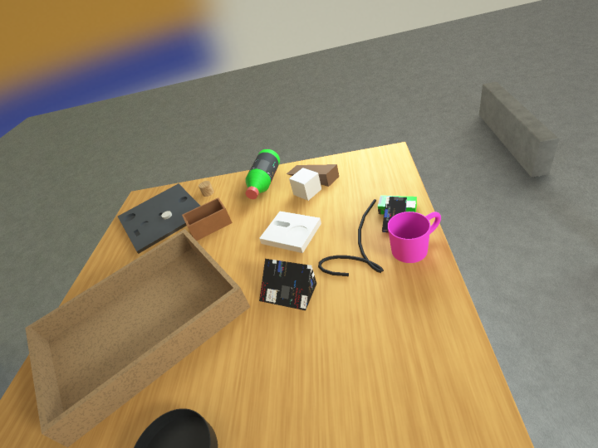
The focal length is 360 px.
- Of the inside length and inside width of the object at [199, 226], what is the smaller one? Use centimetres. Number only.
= 4.9
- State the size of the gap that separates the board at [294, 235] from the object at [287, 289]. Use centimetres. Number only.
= 6.8
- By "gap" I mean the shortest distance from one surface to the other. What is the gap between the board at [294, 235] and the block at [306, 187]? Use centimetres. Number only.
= 6.6
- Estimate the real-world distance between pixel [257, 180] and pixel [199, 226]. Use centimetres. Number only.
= 18.0
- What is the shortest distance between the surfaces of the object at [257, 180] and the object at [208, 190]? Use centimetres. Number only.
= 11.1
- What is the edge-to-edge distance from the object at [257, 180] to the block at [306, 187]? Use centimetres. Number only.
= 6.4
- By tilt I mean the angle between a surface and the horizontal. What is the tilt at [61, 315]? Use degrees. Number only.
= 90
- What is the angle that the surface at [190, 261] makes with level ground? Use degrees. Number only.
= 0
